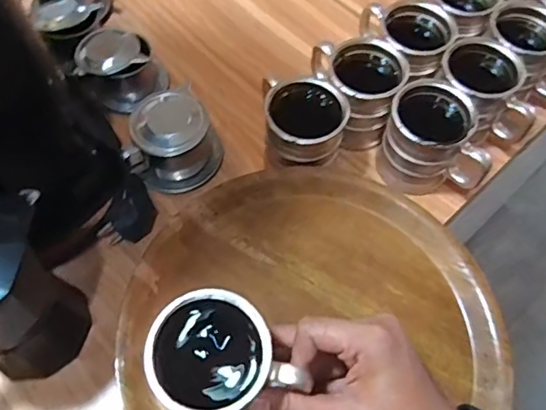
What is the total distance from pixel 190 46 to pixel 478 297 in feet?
1.363

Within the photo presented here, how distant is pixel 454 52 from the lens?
0.496 metres

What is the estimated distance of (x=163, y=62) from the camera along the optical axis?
1.941 ft

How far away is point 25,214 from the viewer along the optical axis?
336mm

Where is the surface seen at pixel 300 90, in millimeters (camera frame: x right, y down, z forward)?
(25, -107, 480)

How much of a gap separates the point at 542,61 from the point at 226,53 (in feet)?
1.117

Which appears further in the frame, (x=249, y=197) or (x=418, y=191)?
(x=418, y=191)

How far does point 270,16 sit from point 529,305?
1377mm

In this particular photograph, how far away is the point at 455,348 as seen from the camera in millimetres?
415

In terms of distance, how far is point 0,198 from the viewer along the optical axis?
33.4cm

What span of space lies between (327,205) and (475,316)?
0.153m

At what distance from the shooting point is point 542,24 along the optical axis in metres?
0.528

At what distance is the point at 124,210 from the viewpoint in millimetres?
463

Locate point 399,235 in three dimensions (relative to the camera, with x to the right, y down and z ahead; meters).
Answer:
(0.112, 0.027, 0.457)

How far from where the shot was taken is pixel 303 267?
43.2cm

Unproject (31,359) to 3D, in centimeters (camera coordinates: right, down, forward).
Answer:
(-18.8, 12.0, 40.3)

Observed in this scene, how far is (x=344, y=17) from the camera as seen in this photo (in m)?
0.634

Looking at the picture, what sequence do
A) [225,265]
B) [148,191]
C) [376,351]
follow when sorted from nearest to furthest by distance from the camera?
[376,351]
[225,265]
[148,191]

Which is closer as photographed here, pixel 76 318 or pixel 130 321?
pixel 130 321

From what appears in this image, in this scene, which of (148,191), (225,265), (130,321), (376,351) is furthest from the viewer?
(148,191)

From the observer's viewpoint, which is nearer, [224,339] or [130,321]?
[224,339]

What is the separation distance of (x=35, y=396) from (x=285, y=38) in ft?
1.487

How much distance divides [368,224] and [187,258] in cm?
16.2
